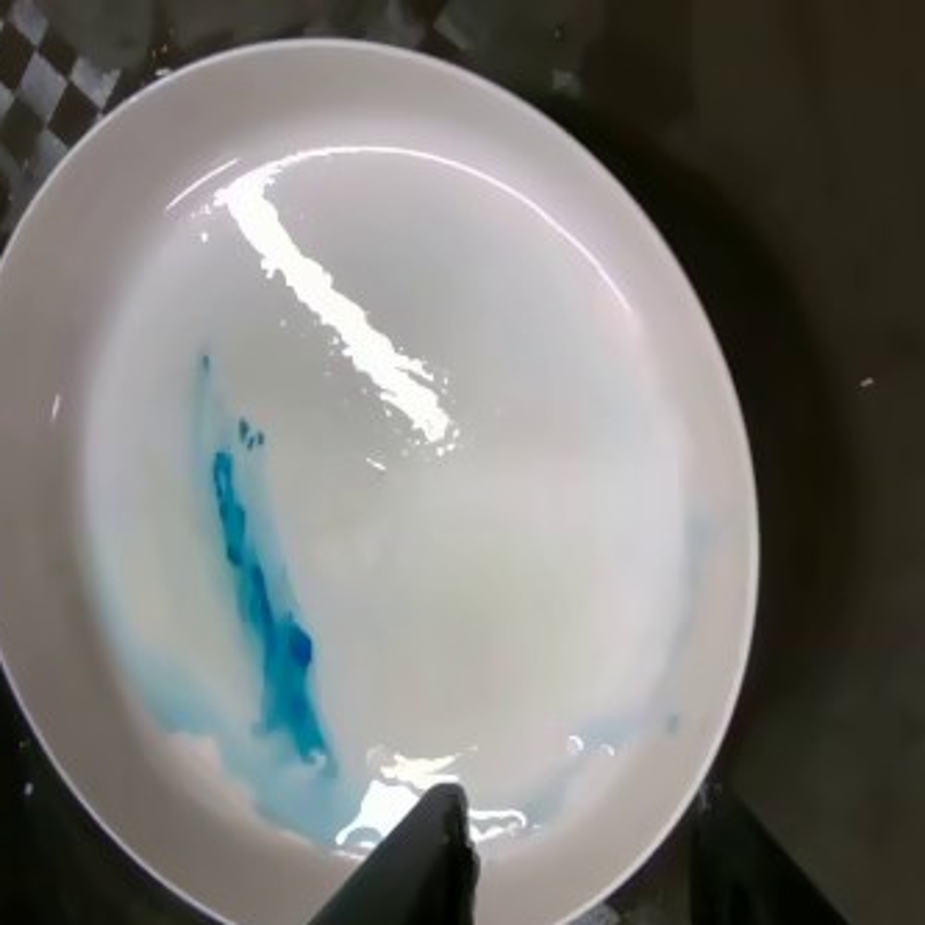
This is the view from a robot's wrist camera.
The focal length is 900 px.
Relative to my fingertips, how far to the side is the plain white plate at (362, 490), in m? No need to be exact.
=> left: 0.05
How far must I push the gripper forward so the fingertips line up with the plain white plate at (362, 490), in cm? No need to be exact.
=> 10
